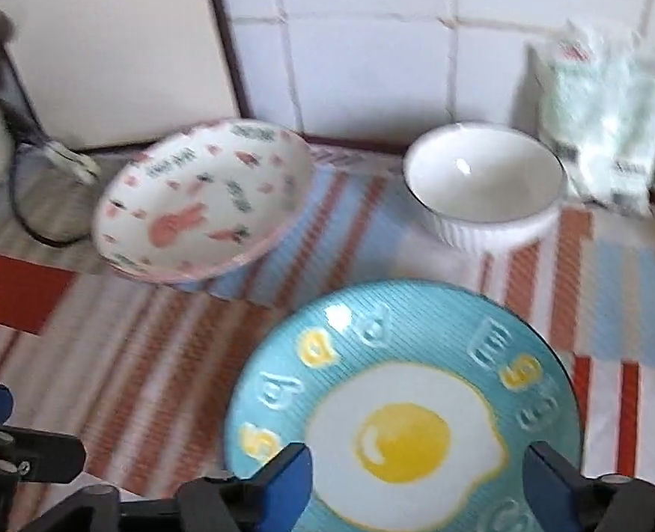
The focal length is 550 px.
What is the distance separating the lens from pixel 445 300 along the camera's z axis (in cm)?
33.9

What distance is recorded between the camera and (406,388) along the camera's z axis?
0.33 m

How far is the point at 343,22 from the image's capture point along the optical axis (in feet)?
1.46

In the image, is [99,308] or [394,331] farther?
[99,308]

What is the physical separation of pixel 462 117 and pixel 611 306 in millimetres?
215

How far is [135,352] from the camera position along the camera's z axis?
0.40 metres

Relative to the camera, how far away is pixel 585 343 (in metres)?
0.34

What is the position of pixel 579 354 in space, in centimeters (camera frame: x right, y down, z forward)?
(16.7, 5.7, 33.8)

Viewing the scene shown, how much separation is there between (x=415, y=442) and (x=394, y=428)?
0.01 m

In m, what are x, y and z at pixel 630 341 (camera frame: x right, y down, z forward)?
(0.206, 0.049, 0.337)

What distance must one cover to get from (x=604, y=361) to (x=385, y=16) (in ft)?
1.05

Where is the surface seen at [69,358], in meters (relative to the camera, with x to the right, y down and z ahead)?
(-0.207, 0.067, 0.402)

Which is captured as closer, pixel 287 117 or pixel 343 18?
pixel 343 18

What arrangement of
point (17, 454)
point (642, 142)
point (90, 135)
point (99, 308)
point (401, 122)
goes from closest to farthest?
point (17, 454)
point (642, 142)
point (99, 308)
point (401, 122)
point (90, 135)

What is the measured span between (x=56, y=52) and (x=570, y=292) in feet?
1.77

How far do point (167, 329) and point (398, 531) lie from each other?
0.23m

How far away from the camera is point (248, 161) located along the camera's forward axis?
0.52 meters

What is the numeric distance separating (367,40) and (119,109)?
272 mm

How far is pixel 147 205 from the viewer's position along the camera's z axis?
497 millimetres

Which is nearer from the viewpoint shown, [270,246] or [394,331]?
[394,331]

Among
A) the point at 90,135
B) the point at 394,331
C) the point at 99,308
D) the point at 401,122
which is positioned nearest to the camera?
the point at 394,331

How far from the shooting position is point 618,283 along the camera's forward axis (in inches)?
14.60

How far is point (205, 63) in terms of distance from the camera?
1.604ft
